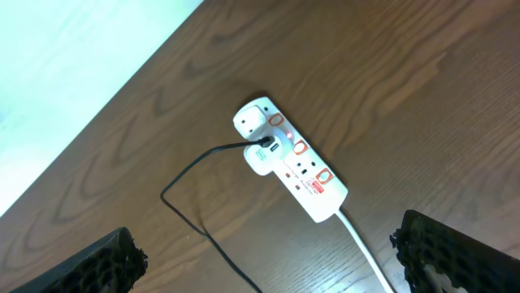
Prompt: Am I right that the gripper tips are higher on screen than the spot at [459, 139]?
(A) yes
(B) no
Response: (B) no

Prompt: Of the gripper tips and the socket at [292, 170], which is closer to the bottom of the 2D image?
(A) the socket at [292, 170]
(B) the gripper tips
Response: (B) the gripper tips

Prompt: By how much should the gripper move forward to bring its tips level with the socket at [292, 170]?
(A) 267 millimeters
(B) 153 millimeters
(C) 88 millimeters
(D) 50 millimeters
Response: (A) 267 millimeters

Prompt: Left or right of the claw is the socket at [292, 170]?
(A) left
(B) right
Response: (B) right

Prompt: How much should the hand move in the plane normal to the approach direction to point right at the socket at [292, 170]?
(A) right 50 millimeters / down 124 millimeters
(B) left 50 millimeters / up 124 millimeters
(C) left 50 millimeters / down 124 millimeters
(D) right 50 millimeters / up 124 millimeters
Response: (A) right 50 millimeters / down 124 millimeters

